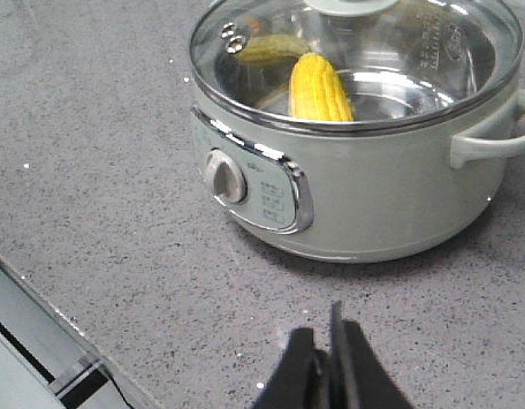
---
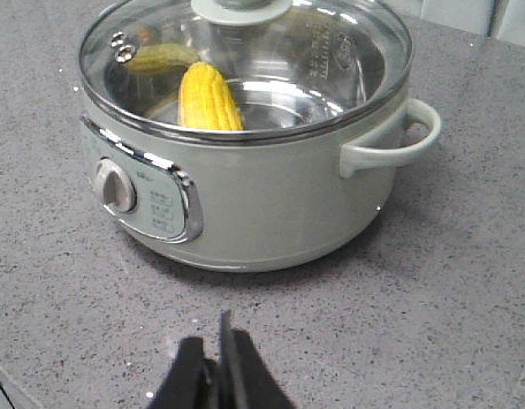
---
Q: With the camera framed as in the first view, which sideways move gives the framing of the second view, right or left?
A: right
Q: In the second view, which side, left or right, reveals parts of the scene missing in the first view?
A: right
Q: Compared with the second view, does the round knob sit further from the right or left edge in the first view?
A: left
